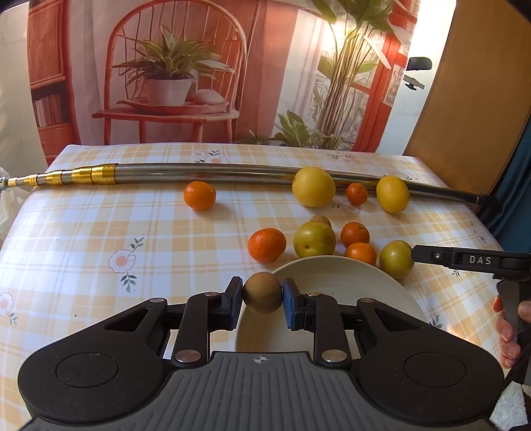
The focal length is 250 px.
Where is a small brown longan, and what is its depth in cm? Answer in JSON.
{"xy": [262, 290], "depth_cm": 13.5}
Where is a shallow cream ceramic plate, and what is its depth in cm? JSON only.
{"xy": [345, 278], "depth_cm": 24.7}
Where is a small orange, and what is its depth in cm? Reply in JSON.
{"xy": [199, 195], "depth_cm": 28.9}
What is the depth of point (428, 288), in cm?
27.0
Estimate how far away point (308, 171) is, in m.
0.320
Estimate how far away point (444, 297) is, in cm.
26.0
